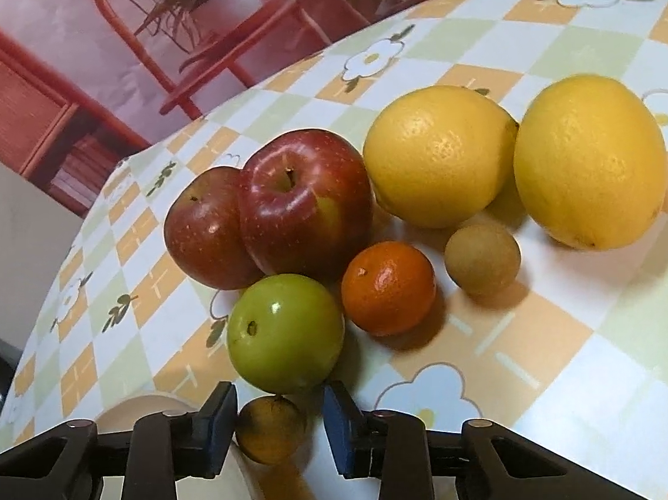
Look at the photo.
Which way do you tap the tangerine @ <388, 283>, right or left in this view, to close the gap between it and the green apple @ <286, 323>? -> Left.
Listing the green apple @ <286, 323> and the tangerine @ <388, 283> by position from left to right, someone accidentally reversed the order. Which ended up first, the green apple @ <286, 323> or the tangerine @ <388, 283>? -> The tangerine.
